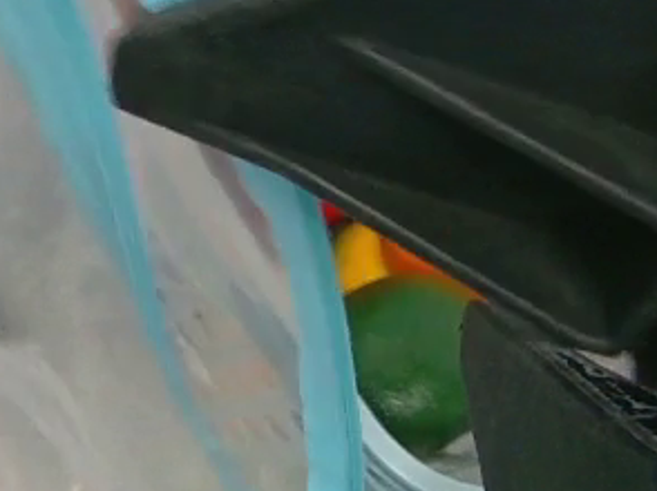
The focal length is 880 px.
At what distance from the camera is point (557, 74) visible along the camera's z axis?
107 mm

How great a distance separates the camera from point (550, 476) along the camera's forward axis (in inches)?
4.42

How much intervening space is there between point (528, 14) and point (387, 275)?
0.738 ft

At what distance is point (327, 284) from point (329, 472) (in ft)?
0.143

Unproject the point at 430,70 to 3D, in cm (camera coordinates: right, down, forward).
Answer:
(1.2, -2.2, 10.9)

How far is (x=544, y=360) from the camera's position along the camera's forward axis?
0.118 m

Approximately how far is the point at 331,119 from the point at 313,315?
1.73 inches

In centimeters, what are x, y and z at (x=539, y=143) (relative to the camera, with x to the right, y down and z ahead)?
(2.5, -1.2, 10.7)

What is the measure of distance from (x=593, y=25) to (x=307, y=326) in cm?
7.3

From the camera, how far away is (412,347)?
0.302 meters

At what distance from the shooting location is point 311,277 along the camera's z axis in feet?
0.482

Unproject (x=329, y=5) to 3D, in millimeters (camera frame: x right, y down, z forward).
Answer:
(0, -29, 106)

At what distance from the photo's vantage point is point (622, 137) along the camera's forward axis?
0.359ft

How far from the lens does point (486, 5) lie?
0.102 metres

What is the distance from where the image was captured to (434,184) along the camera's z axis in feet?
0.405

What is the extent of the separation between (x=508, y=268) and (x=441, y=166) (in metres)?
0.017

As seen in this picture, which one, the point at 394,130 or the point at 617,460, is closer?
the point at 617,460

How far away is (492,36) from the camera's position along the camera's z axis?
0.105 metres

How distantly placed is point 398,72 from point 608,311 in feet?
0.140

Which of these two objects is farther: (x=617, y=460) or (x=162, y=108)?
(x=162, y=108)
